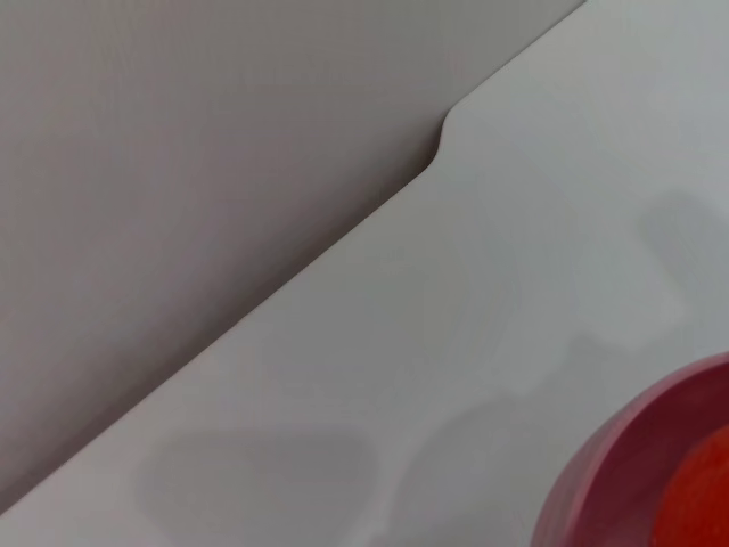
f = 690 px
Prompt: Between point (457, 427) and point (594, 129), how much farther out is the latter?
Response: Seen from the camera, point (594, 129) lies further off than point (457, 427) by about 11.1 cm.

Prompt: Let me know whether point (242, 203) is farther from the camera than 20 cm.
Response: yep

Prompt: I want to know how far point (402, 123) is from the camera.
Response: The depth of point (402, 123) is 42.0 cm.

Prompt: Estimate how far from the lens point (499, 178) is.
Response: In this image, the depth of point (499, 178) is roughly 41.5 cm.

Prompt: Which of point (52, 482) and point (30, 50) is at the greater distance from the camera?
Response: Of point (52, 482) and point (30, 50), the more remote from the camera is point (52, 482).

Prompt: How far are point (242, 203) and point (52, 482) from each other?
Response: The vector from point (242, 203) to point (52, 482) has a length of 15.7 cm.

